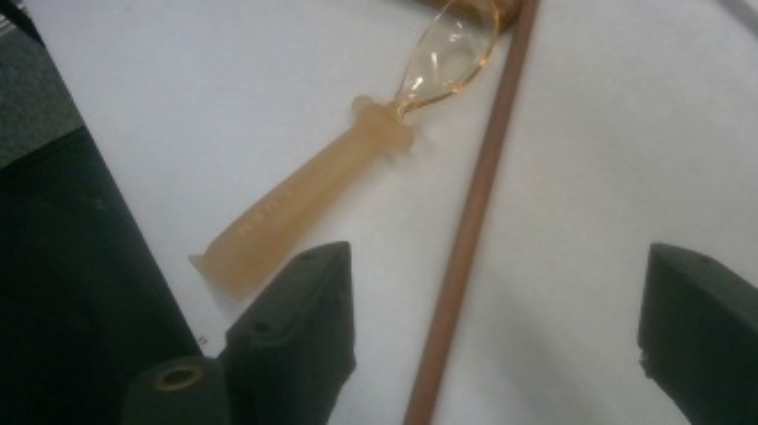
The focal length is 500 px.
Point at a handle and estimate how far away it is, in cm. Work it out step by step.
Pixel: (246, 249)
Opposite edges: (216, 283), (393, 113)
Apparent span = √((393 - 216)² + (283 - 113)²) = 245 px
True span ≈ 7.7 cm
Distance = focal length × true span / apparent span = 500 × 7.7 / 245 = 15.7 cm
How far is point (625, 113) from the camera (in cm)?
17.2
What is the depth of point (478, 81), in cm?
17.9
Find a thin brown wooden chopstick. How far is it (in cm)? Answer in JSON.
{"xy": [426, 382], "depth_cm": 15.2}
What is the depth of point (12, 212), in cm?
23.4
